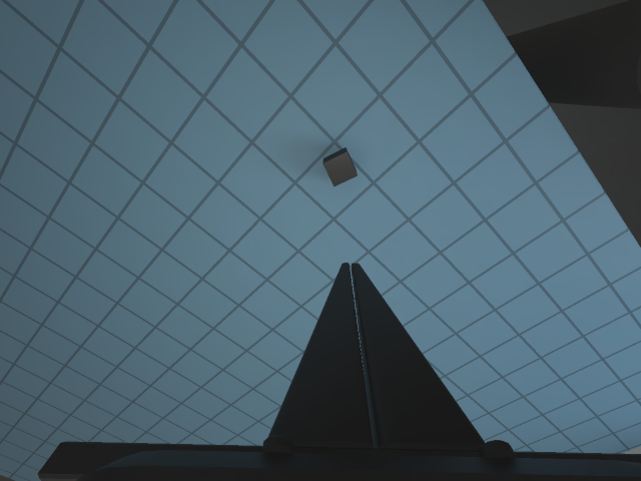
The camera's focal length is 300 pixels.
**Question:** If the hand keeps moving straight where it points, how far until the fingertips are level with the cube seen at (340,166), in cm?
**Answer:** 17.1 centimetres

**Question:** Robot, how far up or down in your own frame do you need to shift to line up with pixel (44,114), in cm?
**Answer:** up: 3.7 centimetres

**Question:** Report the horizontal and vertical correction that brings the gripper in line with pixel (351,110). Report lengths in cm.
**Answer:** right: 1.2 centimetres; up: 4.2 centimetres

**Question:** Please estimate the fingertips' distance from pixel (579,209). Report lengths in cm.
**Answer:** 31.6 centimetres

